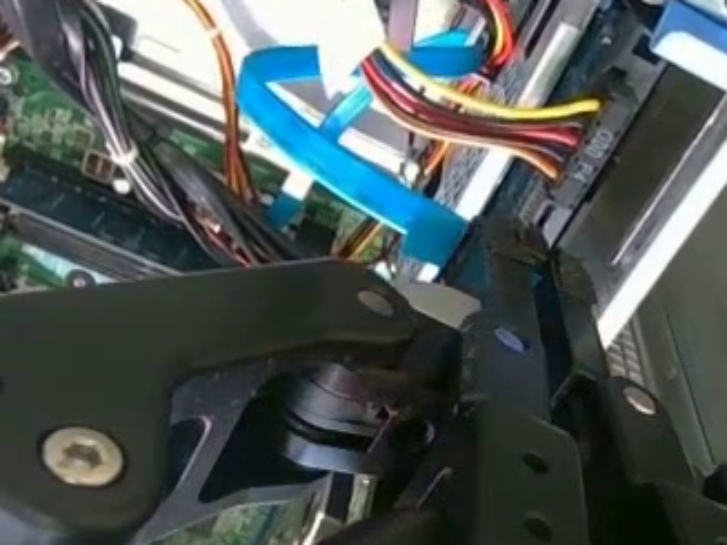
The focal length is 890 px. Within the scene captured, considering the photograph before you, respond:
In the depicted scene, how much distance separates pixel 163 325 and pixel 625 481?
0.057m

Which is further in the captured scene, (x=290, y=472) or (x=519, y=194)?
(x=519, y=194)

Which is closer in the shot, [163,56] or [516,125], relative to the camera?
[516,125]

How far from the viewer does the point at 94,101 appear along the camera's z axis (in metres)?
0.253

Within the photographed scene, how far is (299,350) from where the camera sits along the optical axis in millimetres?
99

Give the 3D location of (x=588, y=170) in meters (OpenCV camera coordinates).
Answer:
(0.042, -0.019, 0.163)

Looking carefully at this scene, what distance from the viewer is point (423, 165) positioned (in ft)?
0.855

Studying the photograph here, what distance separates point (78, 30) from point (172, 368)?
0.180m

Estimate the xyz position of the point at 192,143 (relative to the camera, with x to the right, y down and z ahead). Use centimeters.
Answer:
(-6.3, -4.7, 34.0)

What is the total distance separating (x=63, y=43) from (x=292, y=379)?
162 mm

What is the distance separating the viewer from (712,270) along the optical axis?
0.920ft

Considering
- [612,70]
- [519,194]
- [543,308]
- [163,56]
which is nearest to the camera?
[543,308]

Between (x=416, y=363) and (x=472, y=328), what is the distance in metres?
0.011

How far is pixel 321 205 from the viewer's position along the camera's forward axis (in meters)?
0.331

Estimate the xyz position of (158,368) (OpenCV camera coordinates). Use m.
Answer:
(-0.019, 0.009, 0.085)

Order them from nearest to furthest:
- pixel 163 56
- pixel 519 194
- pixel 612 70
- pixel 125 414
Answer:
pixel 125 414 → pixel 612 70 → pixel 519 194 → pixel 163 56

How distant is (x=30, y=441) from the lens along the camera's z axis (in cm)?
7.2

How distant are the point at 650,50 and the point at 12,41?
0.220 meters

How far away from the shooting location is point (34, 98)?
332 millimetres

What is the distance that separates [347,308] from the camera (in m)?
0.108

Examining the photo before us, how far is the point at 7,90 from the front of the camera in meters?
0.331

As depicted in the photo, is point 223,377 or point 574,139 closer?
point 223,377
